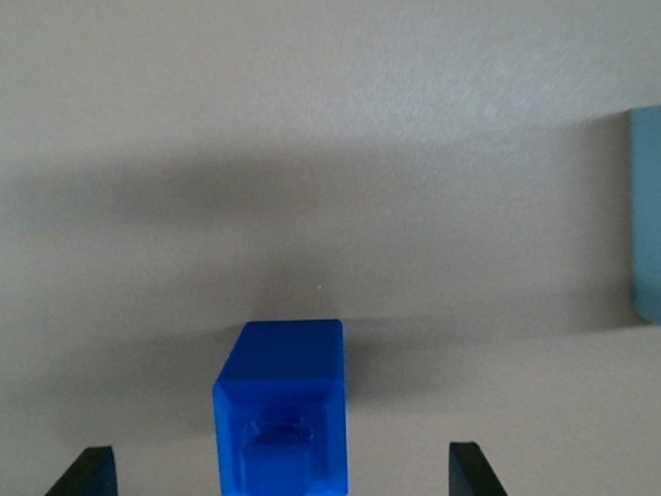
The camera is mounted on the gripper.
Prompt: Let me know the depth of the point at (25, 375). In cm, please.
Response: 26.5 cm

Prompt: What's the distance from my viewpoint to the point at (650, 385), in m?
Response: 0.261 m

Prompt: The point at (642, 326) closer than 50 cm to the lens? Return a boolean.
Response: True

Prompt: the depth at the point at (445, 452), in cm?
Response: 26.9 cm

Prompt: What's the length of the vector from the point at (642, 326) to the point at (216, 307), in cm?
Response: 19.5 cm

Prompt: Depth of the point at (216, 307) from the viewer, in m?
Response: 0.258 m

